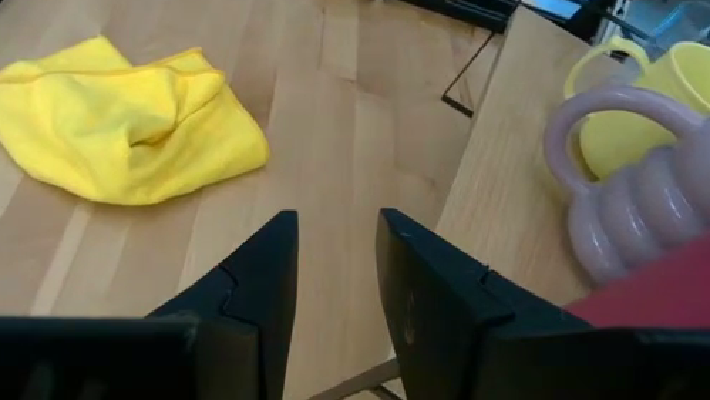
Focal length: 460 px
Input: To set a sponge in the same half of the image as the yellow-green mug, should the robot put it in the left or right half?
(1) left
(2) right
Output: (2) right
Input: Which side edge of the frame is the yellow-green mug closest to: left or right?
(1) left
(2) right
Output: (2) right
